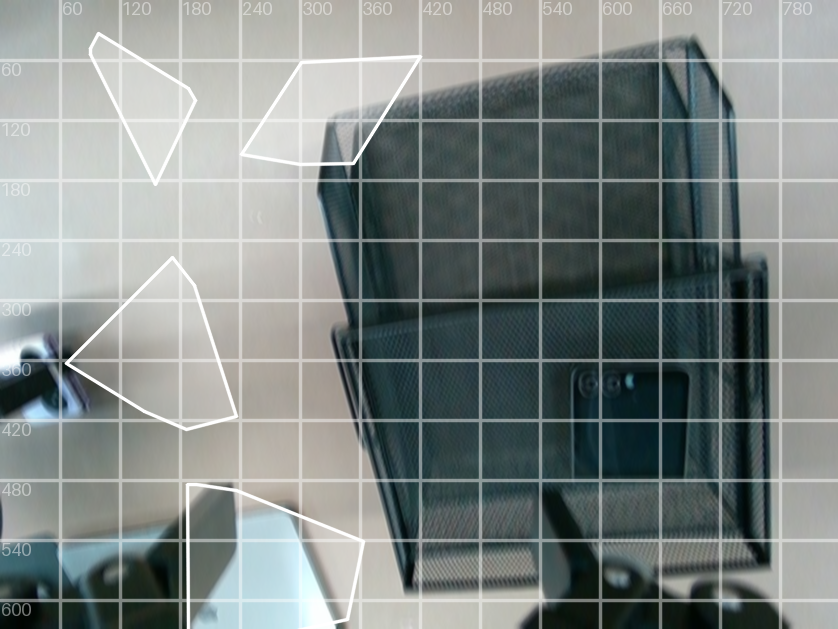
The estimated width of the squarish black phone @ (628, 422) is 0.071 meters.
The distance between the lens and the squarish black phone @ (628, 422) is 0.319 meters.
